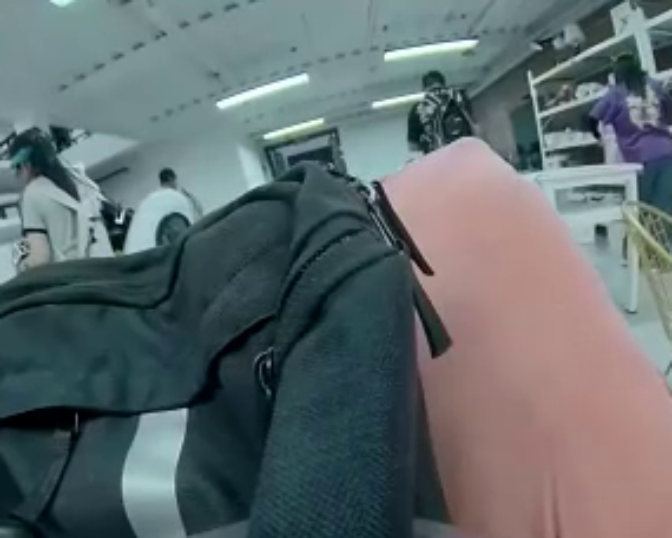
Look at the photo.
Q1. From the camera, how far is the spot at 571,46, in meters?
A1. It's 3.239 meters away.

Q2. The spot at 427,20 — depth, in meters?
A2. Approximately 4.192 meters.

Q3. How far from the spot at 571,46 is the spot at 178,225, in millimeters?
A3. They're about 4306 millimeters apart.

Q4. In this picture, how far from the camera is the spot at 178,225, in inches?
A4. The depth is 49.7 inches.

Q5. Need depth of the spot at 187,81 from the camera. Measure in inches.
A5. About 172.6 inches from the camera.

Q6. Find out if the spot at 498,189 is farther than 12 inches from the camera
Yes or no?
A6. No.

